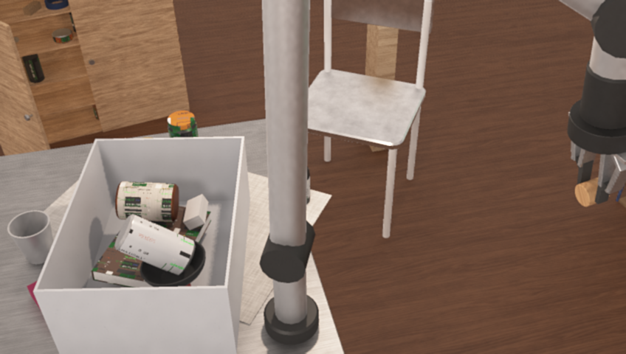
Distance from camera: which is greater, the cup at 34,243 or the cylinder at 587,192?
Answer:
The cup.
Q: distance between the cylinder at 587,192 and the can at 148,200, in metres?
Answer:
Approximately 0.77 m.
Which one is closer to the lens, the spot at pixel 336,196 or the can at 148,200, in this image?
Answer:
The can at 148,200.
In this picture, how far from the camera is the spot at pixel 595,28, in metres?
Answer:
Approximately 0.68 m.
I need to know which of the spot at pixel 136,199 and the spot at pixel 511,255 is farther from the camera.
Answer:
The spot at pixel 511,255.
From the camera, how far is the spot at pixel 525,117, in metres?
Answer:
Approximately 3.21 m.
